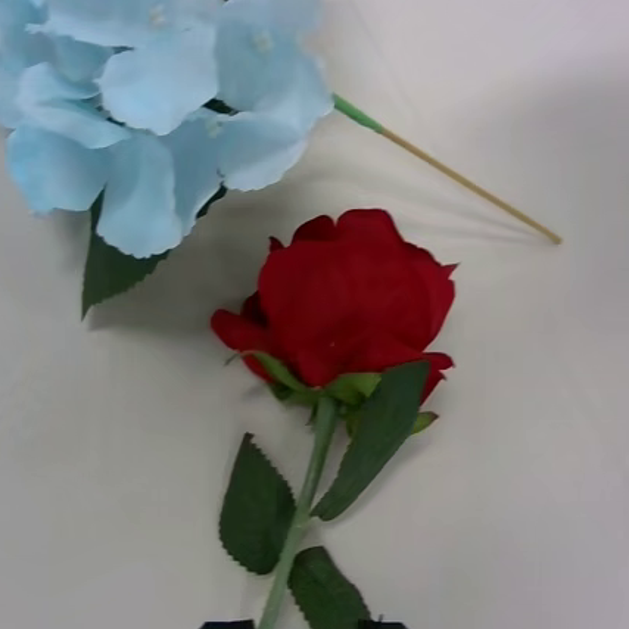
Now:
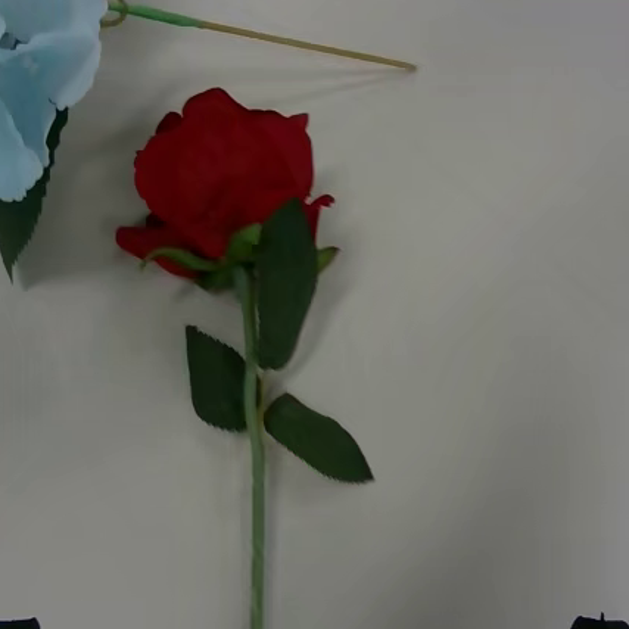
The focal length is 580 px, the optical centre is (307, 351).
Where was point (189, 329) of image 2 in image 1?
[246, 438]
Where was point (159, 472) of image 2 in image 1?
[154, 588]
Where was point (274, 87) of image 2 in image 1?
[421, 213]
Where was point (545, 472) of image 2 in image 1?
out of view
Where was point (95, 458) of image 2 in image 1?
[90, 547]
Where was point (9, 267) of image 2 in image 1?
[87, 305]
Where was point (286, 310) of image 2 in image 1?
[363, 467]
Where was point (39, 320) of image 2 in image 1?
[93, 369]
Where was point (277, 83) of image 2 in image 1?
[426, 210]
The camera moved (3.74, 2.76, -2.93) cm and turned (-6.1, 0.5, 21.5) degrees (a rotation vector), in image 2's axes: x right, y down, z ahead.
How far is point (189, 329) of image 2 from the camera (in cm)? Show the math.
In image 1: (246, 438)
Lens distortion: small
With the camera's turn undone = (246, 438) rotated by (6.1, -0.5, -21.5) degrees = (266, 394)
Parallax in x = 266 - 189 = 77 px
Pixels from centre = 266 - 307 = -41 px
Depth = (focal length × move right - pixels from centre × move ahead) / parallax = (580 × 3.74 - (-41) × (-2.93)) / 77 = (2169.2 - 120.13) / 77 = 2049.07 / 77 = 26.6 cm
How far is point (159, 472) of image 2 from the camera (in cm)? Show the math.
In image 1: (154, 588)
Lens distortion: small
With the camera's turn undone = (154, 588) rotated by (6.1, -0.5, -21.5) degrees = (238, 559)
Parallax in y = 559 - 472 = 87 px
Pixels from centre = 559 - 351 = 208 px
Depth = (focal length × move down - pixels from centre × move ahead) / parallax = (580 × 2.76 - 208 × (-2.93)) / 87 = (1600.8 - (-609.44)) / 87 = 2210.24 / 87 = 25.4 cm
